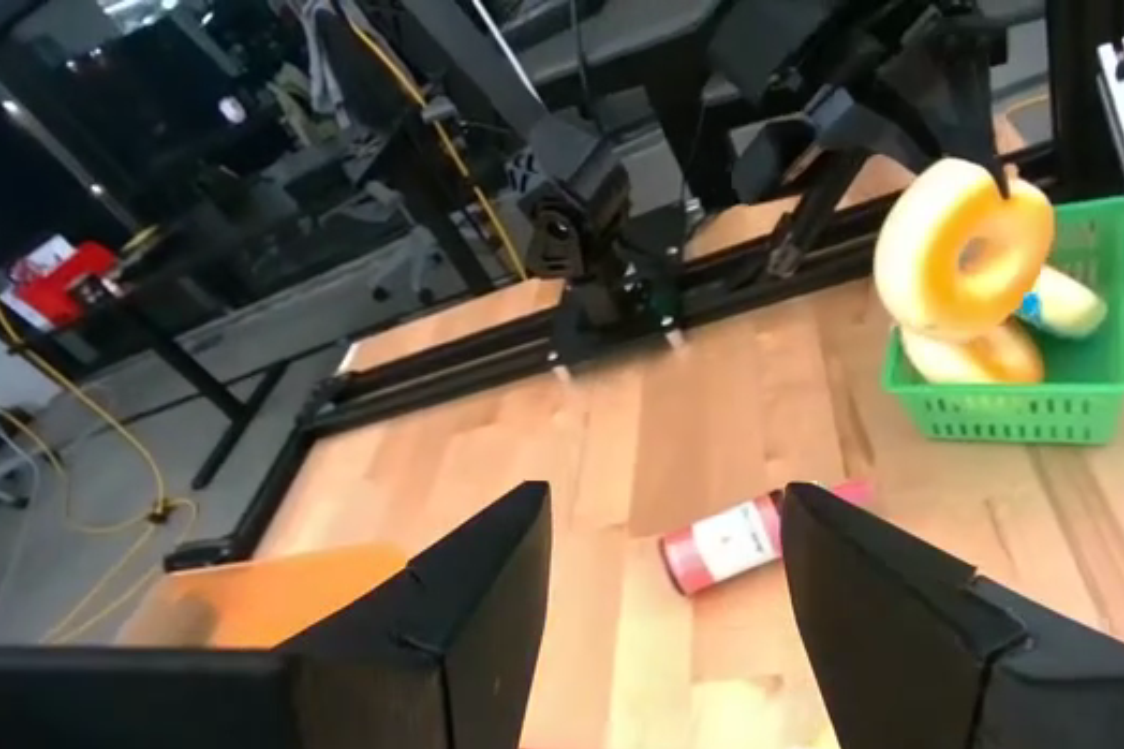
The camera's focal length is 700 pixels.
Please say which way the donut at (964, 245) must be moved horizontally for it to be centred in this photo.
A: left
B: right
Answer: A
Left or right: in which direction does the green basket at (1062, 408) need to move to be horizontally centred, with the camera kept still?
A: left
B: right
Answer: A
Is the donut less than 3 centimeters wide from edge to edge?
A: Yes
B: No
Answer: B
To get to the donut, does the green basket at (1062, 408) need to travel up or down in the frame?
A: down
B: up
Answer: B
